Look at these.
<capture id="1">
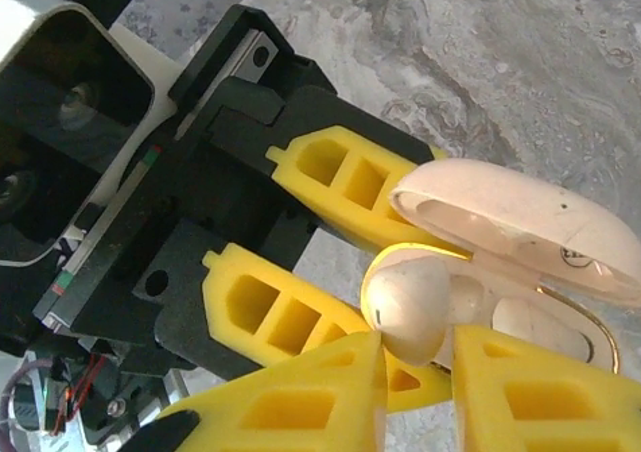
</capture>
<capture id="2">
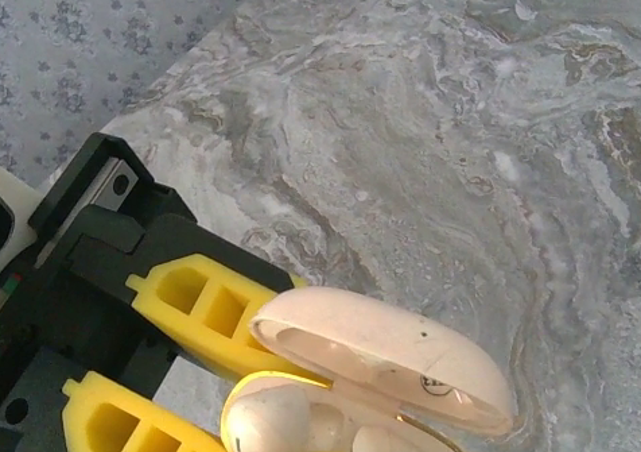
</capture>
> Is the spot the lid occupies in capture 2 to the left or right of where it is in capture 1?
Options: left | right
left
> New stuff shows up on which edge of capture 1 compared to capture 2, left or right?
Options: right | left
left
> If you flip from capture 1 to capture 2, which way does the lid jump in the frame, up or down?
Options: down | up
down
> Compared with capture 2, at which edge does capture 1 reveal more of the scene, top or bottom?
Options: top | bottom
bottom
